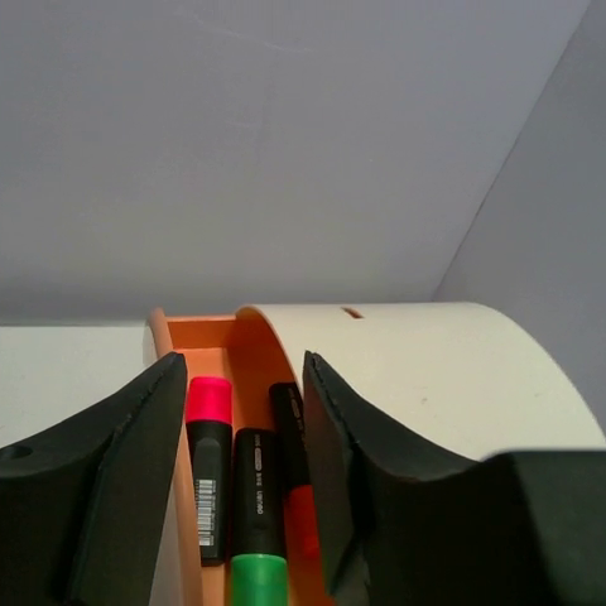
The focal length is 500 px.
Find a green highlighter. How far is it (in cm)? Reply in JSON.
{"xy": [259, 577], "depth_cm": 21.2}
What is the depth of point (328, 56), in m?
0.475
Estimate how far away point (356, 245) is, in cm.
63.8
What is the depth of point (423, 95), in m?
0.519
